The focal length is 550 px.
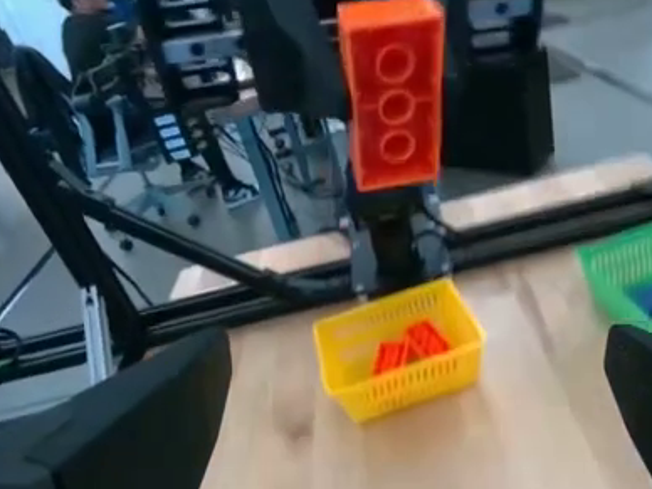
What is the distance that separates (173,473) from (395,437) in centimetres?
43.2

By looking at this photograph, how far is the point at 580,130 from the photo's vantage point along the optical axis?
2.945 metres

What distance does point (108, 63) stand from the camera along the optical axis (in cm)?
189.5

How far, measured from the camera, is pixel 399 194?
2.049 feet

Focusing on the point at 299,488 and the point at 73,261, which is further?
the point at 73,261

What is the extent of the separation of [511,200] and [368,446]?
1.443 ft

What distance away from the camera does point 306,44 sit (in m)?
0.244

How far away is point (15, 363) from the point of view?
76.9cm

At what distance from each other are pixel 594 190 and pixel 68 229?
67.2 cm

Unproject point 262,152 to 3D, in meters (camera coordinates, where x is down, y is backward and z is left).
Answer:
(-0.332, -2.003, 0.219)

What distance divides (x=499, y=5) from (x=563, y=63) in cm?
434.2

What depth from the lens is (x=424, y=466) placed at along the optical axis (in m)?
0.450

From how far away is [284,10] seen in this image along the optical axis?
0.243m

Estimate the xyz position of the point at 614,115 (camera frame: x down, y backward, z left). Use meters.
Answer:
(-0.748, -2.999, -1.664)

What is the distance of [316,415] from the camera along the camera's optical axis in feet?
1.761

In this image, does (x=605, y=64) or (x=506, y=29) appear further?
(x=605, y=64)

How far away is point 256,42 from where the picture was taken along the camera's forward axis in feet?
0.852

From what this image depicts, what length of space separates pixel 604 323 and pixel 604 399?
10.1 centimetres

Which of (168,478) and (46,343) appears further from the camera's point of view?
(46,343)

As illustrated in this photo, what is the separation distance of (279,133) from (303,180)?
39.8 cm

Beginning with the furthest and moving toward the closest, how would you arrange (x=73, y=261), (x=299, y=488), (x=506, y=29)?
(x=73, y=261), (x=299, y=488), (x=506, y=29)

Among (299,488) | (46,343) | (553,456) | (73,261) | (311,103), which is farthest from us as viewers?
(46,343)

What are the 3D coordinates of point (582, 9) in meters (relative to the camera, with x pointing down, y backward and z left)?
(-2.262, -5.036, -2.466)
